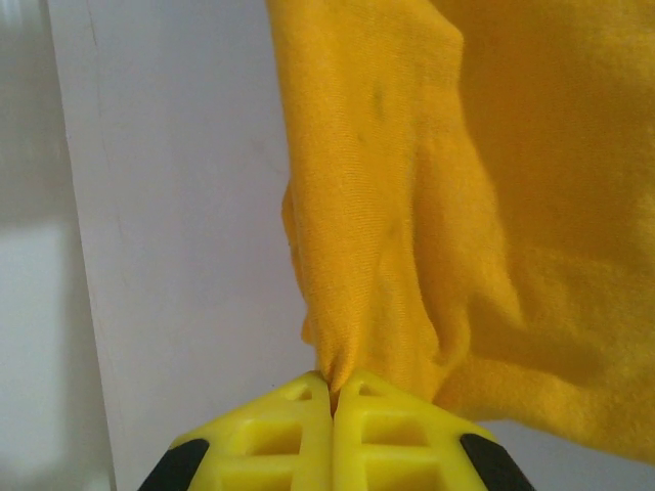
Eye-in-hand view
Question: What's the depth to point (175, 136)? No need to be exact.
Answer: about 25 centimetres

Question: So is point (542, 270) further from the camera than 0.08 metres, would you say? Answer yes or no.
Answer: yes

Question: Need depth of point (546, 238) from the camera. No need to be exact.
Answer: about 13 centimetres

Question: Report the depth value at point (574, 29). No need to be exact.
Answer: about 12 centimetres

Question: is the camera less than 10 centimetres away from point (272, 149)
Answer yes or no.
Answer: no

